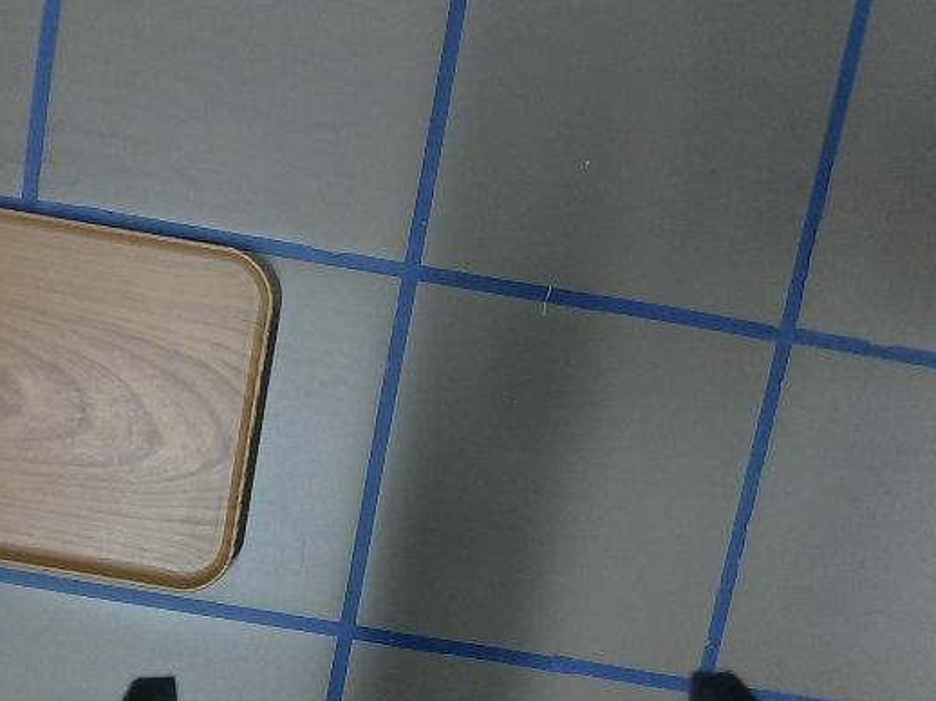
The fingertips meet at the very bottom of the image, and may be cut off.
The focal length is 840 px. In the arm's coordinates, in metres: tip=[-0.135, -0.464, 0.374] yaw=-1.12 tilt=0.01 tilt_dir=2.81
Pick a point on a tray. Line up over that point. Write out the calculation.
Tray: at (15, 385)
Going straight down, the gripper lands at: (385, 417)
Error right in the picture ≈ -0.235 m
Error up in the picture ≈ 0.024 m
Picture right, in the arm's axes = (cos(yaw), sin(yaw)) = (cos(-1.12), sin(-1.12)) = (0.436, -0.900)
Picture up, in the arm's axes = (-sin(yaw), cos(yaw)) = (0.900, 0.436)
Move = error right * picture right + error up * picture up = -0.235 * (0.436, -0.900) + 0.024 * (0.900, 0.436) = (-0.081, 0.222) m
Target = tip + move = (-0.135, -0.464) + (-0.081, 0.222) = (-0.216, -0.242) m
Distance to move = sqrt((-0.081)^2 + 0.222^2) = 0.236 m
Already lined up (within 0.02 m)? 0.236 >= 0.02, so no
